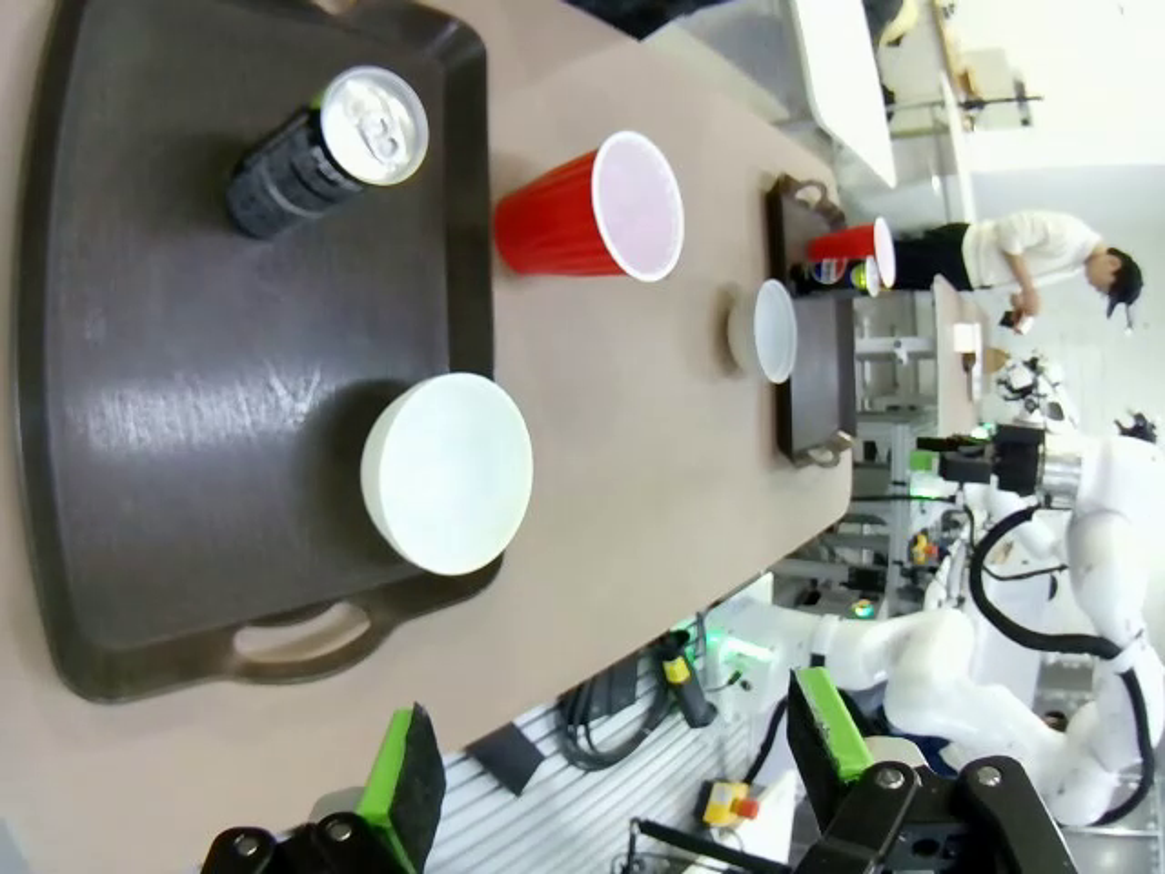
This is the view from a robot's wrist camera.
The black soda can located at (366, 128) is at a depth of 24.0 cm.
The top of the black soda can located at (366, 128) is 11.6 cm above the table.
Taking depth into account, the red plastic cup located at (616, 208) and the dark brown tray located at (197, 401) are 30.9 cm apart.
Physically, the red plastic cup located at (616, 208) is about 12.5 cm in length.
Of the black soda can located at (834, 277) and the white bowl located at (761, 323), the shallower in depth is the white bowl.
